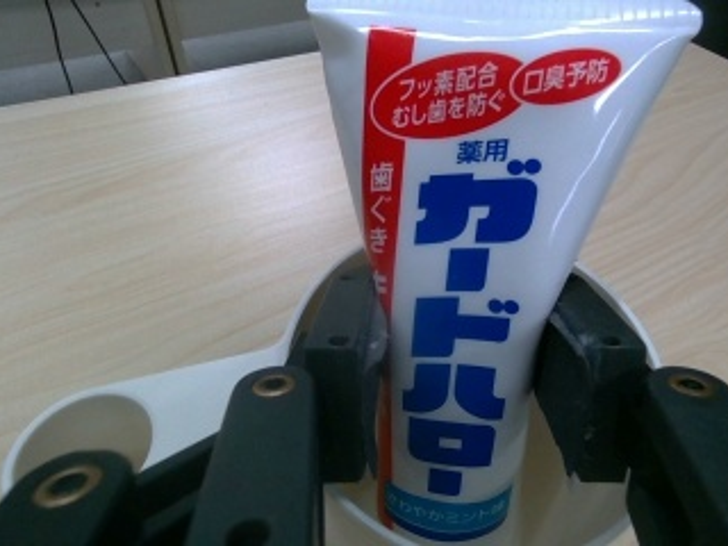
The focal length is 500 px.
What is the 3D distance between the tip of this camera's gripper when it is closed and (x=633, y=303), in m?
0.162

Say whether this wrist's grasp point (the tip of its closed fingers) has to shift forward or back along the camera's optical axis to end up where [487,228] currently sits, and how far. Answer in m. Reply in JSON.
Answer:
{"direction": "back", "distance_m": 0.038}

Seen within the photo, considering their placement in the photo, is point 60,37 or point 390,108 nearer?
point 390,108

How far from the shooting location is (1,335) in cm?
21.3

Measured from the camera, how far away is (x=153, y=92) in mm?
342

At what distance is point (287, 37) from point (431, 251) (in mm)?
1542

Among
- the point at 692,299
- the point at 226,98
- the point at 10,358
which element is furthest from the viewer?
the point at 226,98

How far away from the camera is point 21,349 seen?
209 millimetres

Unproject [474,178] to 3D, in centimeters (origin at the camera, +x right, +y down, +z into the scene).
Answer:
(1.6, -1.4, 7.1)

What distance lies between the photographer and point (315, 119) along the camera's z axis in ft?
1.076

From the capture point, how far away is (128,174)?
28.4cm

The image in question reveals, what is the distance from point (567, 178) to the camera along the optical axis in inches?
2.75

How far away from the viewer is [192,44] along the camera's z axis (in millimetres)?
1323

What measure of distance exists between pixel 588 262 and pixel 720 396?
19.8cm

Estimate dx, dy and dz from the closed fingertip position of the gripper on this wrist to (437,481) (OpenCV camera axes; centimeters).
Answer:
(-0.6, 3.0, -2.4)

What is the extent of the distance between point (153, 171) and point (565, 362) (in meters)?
0.267

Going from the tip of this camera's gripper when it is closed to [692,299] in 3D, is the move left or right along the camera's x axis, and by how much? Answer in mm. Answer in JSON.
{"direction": "right", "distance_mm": 145}

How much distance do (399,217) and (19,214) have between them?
0.841 feet

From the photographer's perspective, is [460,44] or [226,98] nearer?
[460,44]

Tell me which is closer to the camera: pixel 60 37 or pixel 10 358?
pixel 10 358

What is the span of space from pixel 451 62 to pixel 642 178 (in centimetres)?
28.7

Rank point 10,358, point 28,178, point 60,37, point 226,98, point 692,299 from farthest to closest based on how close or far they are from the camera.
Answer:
point 60,37, point 226,98, point 28,178, point 692,299, point 10,358

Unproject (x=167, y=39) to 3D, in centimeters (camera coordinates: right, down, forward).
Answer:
(-48.5, -58.0, 126.7)

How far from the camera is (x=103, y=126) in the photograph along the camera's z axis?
313 mm

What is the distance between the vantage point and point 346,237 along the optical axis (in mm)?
255

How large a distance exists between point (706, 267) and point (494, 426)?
230 mm

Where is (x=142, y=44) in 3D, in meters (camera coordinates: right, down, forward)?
(-0.536, -0.557, 1.247)
